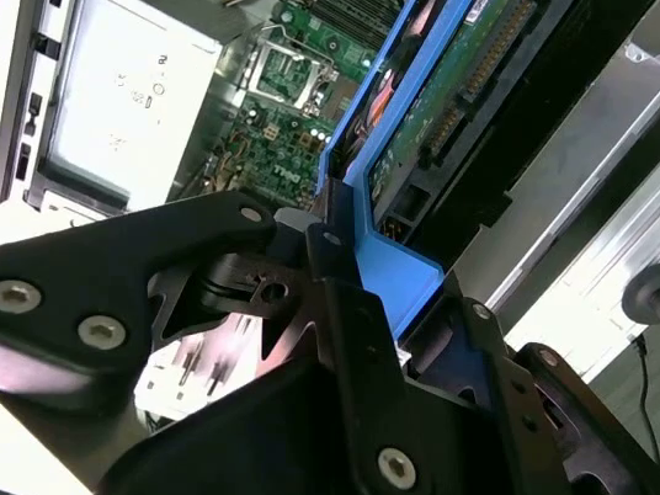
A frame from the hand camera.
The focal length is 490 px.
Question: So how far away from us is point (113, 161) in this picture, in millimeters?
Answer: I'd say 317 millimeters.

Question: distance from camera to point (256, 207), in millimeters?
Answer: 112 millimeters.

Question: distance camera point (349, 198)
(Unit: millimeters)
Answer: About 149 millimeters.

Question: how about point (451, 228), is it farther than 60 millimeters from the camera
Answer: yes

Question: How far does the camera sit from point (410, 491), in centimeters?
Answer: 6.1 centimeters.

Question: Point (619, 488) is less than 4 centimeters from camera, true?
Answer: no

